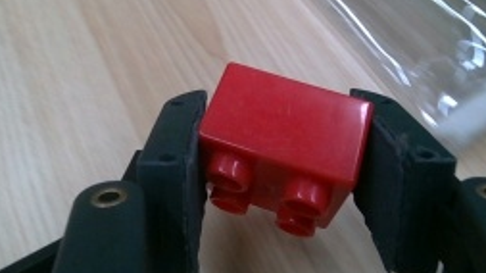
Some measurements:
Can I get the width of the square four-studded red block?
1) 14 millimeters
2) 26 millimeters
2) 26 millimeters
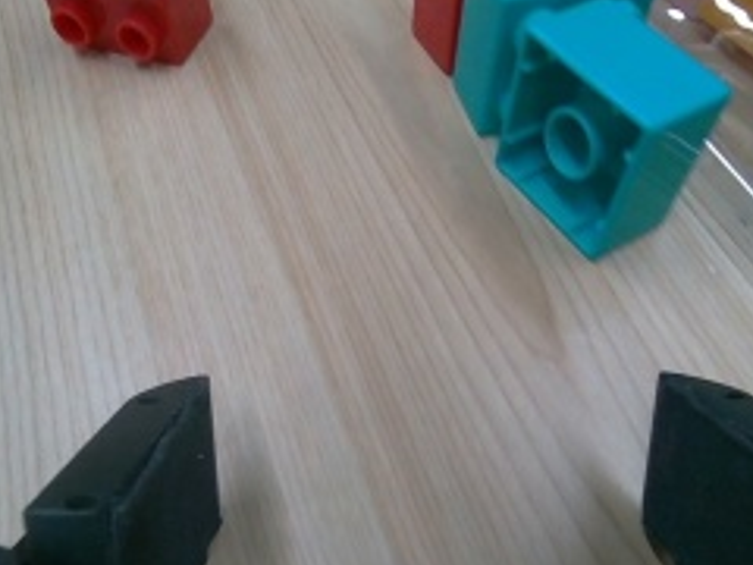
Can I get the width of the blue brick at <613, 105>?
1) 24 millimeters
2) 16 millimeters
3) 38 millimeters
3) 38 millimeters
